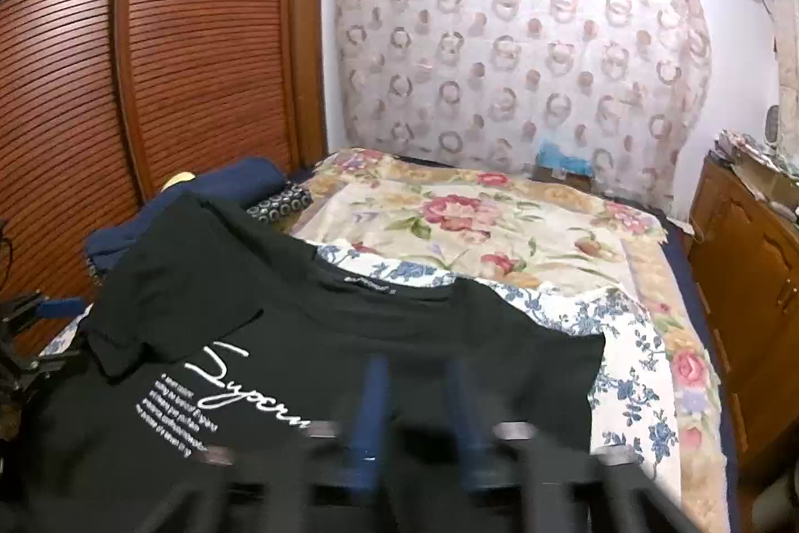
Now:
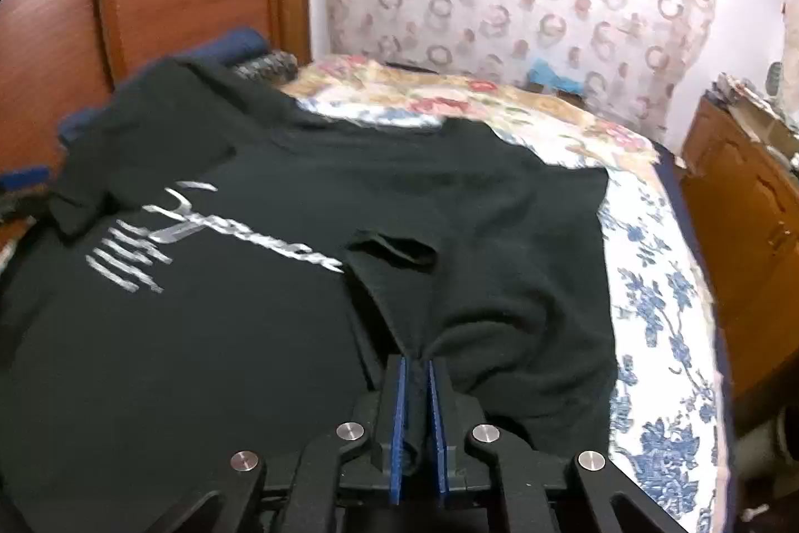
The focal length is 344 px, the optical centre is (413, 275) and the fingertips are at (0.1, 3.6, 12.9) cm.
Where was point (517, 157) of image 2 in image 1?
[522, 327]
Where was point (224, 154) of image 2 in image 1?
[253, 316]
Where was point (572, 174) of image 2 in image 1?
[572, 343]
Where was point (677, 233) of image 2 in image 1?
[667, 375]
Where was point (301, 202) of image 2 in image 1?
[330, 386]
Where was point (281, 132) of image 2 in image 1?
[305, 294]
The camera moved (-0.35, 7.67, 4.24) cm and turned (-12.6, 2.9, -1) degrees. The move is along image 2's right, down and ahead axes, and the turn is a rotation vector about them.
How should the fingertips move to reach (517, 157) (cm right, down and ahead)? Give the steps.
Match in image 1: (522, 327)
Lens distortion: too large to triangulate
Depth by eye ~ 24.8 cm
Right of the camera ~ 8.0 cm
Down from the camera ~ -9.1 cm
From the fingertips = (right, down, depth) - fingertips = (8.0, -9.1, 24.8) - (0.1, 3.6, 12.9) = (7.9, -12.7, 11.9) cm
If I closed now, would that point be between the fingertips? no
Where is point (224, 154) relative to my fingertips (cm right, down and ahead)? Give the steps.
Match in image 1: (253, 316)
Lens distortion: too large to triangulate
Depth by eye ~ 26.2 cm
Right of the camera ~ -17.0 cm
Down from the camera ~ -10.9 cm
From the fingertips = (right, down, depth) - fingertips = (-17.0, -10.9, 26.2) - (0.1, 3.6, 12.9) = (-17.1, -14.5, 13.3) cm
If I closed now, would that point be between the fingertips? no
